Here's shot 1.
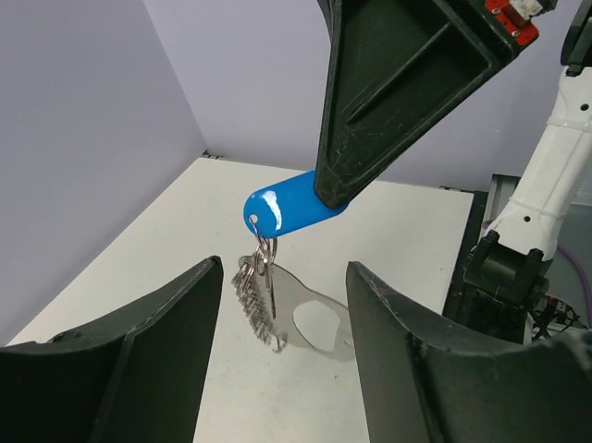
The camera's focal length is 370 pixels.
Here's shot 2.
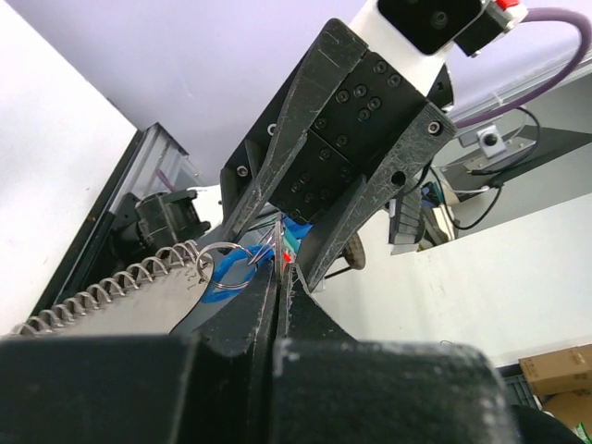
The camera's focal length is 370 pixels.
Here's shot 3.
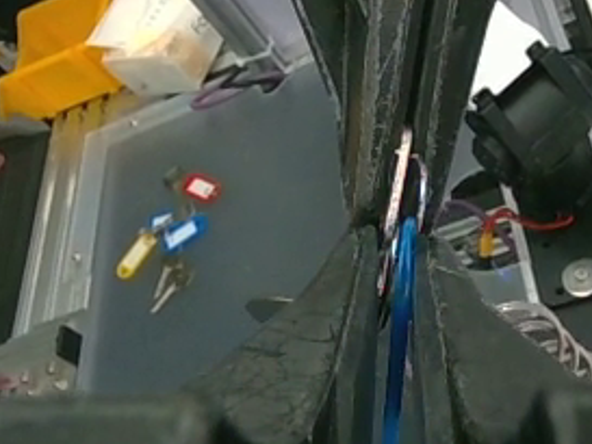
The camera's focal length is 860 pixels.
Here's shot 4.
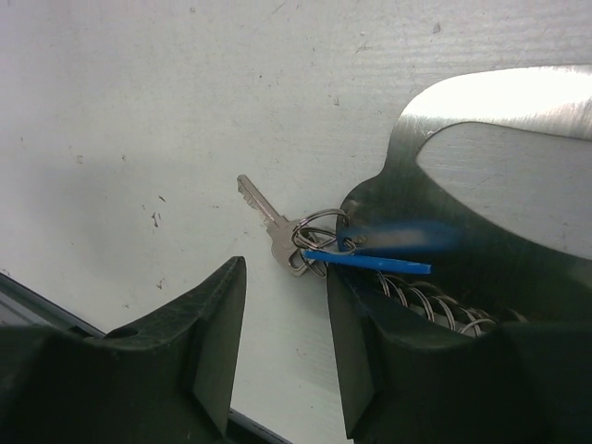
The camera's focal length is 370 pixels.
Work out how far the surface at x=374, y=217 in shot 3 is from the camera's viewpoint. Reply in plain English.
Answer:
The depth is 14.7cm.
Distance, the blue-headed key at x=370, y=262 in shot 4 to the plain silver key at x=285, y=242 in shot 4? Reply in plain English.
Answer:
Just about 4.8cm.
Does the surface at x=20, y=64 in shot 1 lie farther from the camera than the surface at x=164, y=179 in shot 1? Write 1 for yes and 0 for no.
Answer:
0
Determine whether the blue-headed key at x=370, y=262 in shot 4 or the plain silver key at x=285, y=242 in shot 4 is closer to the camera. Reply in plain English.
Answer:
That's the blue-headed key.
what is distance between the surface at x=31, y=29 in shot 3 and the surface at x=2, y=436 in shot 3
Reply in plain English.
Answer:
Around 107.8cm.
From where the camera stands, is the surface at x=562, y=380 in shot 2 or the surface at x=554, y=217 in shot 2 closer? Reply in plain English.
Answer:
Looks like the surface at x=562, y=380 in shot 2.
